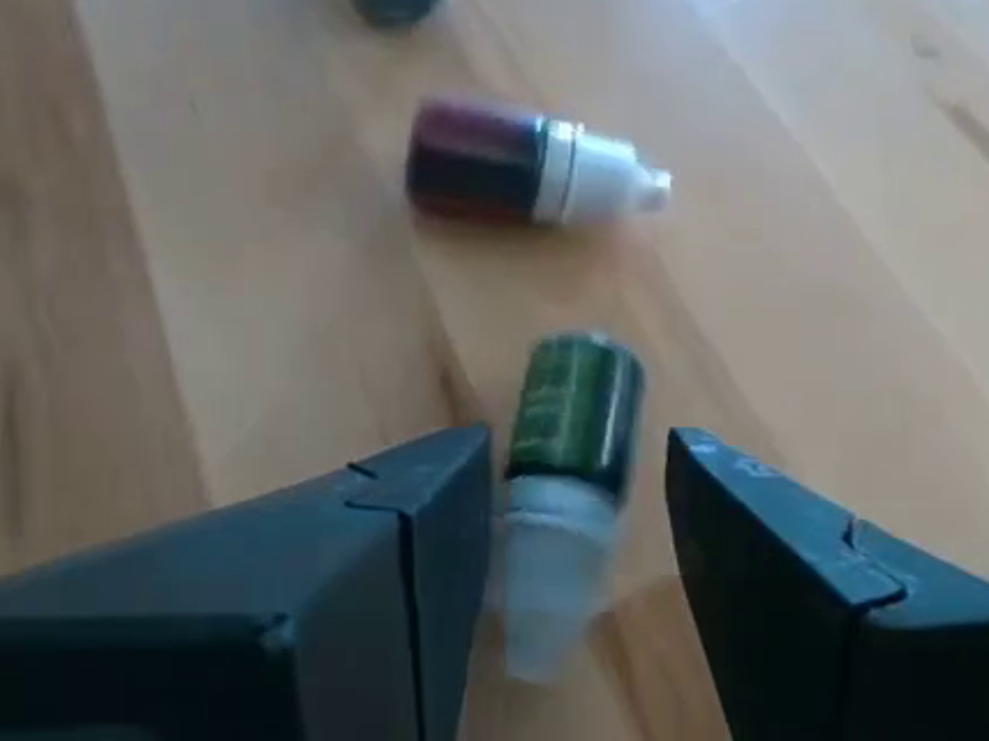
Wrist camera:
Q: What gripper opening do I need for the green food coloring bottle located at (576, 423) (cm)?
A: 1.6 centimeters.
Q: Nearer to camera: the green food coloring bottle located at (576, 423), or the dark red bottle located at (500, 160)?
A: The green food coloring bottle.
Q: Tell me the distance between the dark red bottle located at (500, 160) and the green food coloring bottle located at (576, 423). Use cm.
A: 5.1 centimeters.
